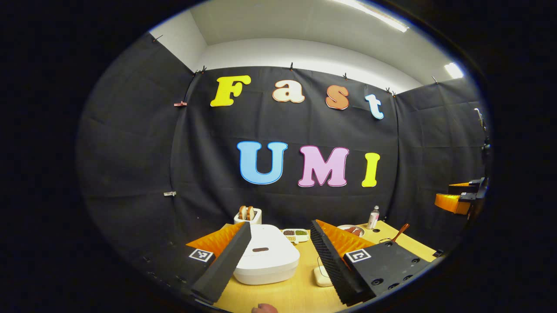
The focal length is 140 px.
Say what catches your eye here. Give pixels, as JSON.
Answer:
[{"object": "closed white rice cooker", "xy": [266, 260]}]

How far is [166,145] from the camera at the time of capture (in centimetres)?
72.5

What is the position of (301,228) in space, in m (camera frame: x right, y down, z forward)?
(0.160, 0.560, 0.880)

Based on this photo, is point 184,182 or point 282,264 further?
point 184,182

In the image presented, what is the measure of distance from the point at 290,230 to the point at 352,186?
0.535 meters

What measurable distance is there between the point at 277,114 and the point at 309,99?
0.263m

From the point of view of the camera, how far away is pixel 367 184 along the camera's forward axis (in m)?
0.837

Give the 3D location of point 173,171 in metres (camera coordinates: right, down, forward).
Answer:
(-0.755, 0.091, 0.778)

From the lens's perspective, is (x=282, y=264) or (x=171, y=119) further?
(x=171, y=119)

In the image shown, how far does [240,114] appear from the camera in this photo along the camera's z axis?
2.831ft

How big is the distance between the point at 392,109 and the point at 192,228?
1.974m

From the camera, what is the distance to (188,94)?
2.685 feet

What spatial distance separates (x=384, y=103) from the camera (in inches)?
32.85

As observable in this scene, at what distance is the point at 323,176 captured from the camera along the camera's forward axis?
2.880 feet

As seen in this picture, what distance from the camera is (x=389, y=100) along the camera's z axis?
83.1 cm

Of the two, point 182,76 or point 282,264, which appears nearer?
point 282,264

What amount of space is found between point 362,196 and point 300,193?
1.496 feet

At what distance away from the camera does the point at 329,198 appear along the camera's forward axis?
0.858 metres
